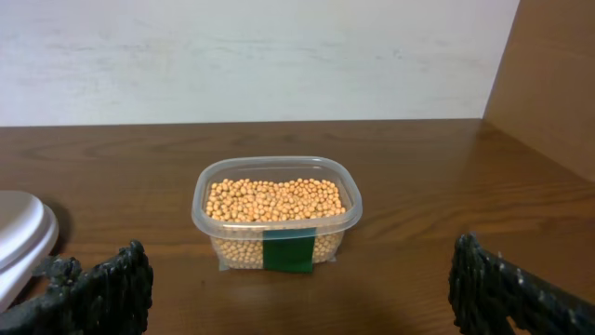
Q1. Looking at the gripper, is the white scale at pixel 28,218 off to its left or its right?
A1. Left

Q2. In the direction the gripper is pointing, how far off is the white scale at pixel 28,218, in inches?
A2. Around 6.8 inches

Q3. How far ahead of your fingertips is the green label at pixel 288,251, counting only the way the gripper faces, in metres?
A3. Around 0.148 metres

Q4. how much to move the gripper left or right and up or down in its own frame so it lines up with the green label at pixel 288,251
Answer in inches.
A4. 0.2 inches left; 4.6 inches down

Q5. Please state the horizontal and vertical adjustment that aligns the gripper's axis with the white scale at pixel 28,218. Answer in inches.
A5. 10.4 inches left; 3.9 inches down

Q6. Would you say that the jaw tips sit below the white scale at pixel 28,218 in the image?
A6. Yes

